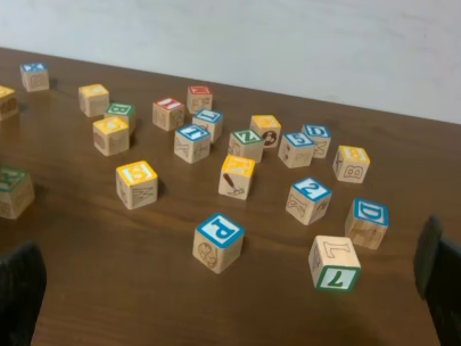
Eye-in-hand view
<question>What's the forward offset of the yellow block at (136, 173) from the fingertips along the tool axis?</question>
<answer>22.9 cm.</answer>
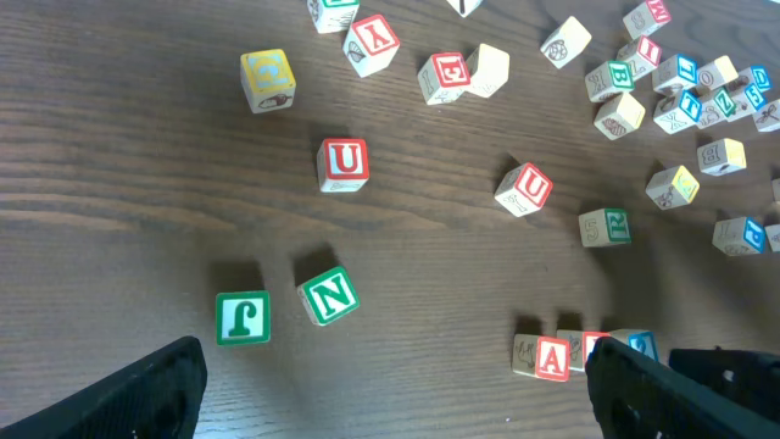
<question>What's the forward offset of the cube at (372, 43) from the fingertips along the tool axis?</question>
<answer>26.2 cm.</answer>
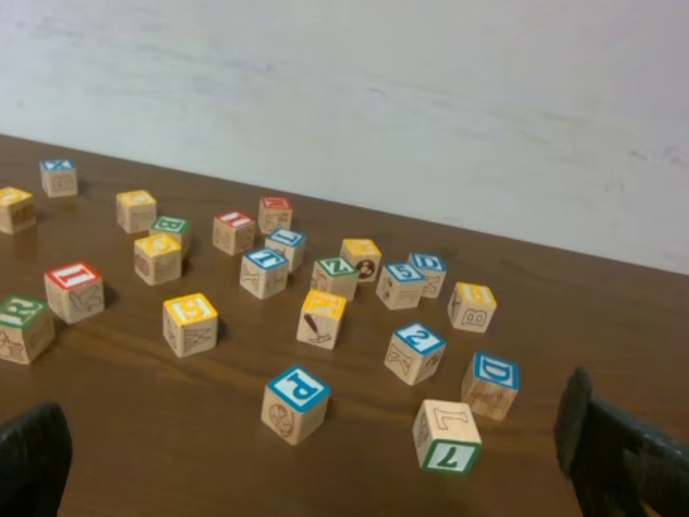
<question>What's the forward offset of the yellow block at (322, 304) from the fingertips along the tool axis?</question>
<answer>25.7 cm.</answer>
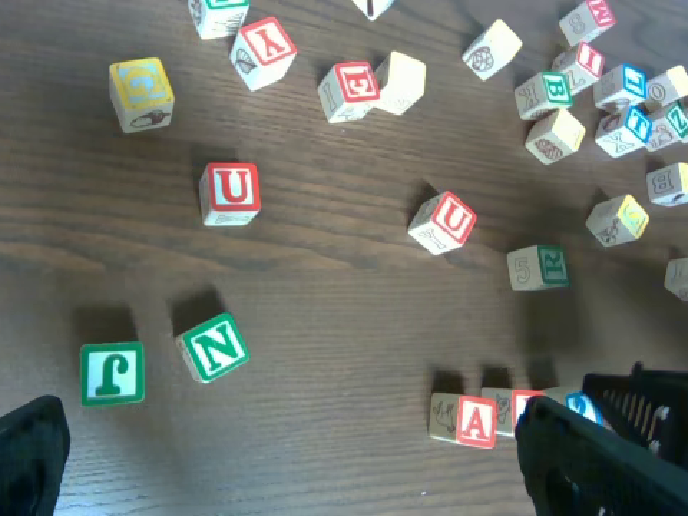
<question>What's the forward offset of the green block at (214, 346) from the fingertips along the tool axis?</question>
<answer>13.5 cm.</answer>
